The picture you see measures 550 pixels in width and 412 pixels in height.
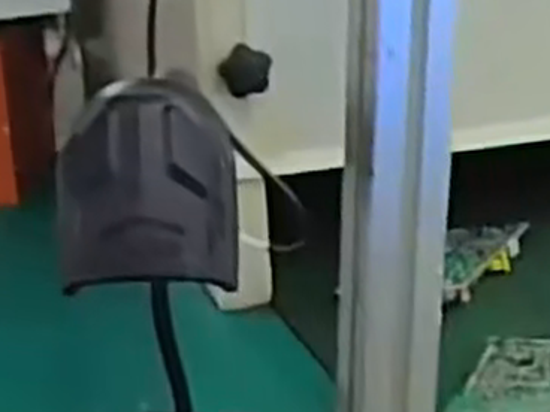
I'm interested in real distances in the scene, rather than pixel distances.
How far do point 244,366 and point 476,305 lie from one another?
17.9 centimetres

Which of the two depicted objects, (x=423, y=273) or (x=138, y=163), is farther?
(x=423, y=273)

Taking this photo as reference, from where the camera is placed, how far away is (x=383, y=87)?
546 millimetres

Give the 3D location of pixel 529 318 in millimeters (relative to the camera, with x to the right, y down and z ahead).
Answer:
(172, 77, 801)

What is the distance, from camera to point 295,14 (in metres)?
0.798

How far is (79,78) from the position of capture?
122.8 cm

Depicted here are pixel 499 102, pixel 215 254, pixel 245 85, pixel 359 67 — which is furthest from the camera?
pixel 499 102

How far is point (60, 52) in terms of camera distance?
3.919 ft

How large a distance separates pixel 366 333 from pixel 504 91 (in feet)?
1.508

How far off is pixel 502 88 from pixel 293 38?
26.2 cm

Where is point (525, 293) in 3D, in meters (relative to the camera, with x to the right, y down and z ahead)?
(0.178, 0.063, 0.846)

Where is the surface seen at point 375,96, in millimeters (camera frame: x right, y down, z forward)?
(47, -51, 550)

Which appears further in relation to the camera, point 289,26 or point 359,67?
point 289,26

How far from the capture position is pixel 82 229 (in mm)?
453

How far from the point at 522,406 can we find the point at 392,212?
18.4 centimetres

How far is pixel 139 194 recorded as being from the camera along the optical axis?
0.460m

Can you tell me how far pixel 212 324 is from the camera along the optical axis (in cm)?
83.6

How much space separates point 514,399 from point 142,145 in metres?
0.333

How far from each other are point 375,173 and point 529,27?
0.465 metres

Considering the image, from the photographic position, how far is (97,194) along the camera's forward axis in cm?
45.7

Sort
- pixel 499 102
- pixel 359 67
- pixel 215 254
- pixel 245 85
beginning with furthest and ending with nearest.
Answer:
pixel 499 102
pixel 245 85
pixel 359 67
pixel 215 254

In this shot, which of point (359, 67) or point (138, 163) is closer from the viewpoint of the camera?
point (138, 163)

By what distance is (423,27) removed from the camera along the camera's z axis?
54.4 centimetres
